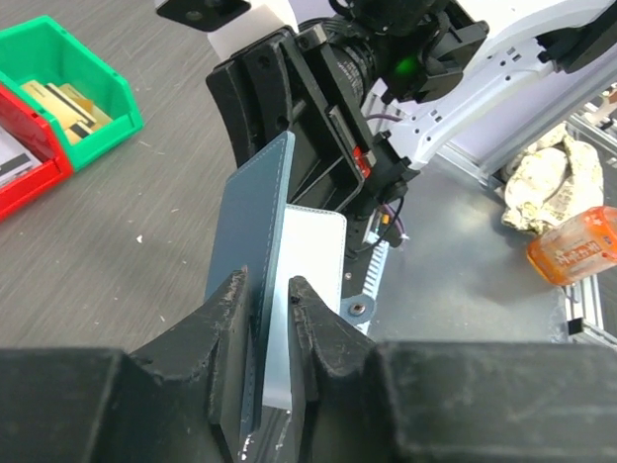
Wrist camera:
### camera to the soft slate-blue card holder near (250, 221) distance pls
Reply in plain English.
The range from the camera to the soft slate-blue card holder is 0.169 m.

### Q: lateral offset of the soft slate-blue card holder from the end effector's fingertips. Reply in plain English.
The arm's lateral step to align the jaws with the soft slate-blue card holder is 0.006 m left.

